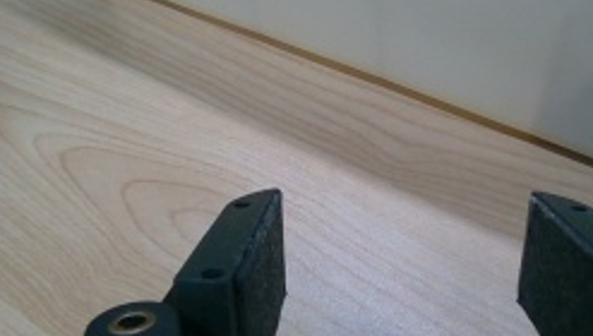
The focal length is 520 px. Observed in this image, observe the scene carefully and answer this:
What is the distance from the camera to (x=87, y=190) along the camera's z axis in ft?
0.567

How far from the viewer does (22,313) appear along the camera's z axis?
0.143 meters

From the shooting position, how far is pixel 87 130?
0.194 m

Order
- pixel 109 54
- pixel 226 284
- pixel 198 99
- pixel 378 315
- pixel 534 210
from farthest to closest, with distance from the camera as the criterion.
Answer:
pixel 109 54 → pixel 198 99 → pixel 378 315 → pixel 534 210 → pixel 226 284

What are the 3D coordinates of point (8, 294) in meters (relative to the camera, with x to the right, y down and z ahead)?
(-0.077, 0.034, 0.148)

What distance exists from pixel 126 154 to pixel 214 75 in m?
0.048

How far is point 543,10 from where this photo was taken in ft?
0.438

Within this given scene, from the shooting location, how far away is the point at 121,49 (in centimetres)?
22.8

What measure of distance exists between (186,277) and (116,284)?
8.4cm

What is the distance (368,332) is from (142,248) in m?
0.069

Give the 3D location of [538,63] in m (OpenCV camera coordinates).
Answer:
(0.069, -0.030, 0.144)

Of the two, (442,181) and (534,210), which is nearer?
(534,210)

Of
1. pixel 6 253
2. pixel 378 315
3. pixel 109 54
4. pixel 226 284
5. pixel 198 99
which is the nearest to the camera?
pixel 226 284

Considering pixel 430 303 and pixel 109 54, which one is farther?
pixel 109 54

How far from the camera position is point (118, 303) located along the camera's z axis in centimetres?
14.3

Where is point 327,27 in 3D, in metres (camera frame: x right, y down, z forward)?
(0.012, -0.049, 0.190)

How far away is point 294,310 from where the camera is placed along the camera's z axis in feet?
0.439

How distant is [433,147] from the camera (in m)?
0.169

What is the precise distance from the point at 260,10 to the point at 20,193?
10.4 centimetres

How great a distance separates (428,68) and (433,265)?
6.8 centimetres

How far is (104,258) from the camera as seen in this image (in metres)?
0.153

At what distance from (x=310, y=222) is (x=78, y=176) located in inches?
3.11

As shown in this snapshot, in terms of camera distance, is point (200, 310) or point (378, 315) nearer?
point (200, 310)
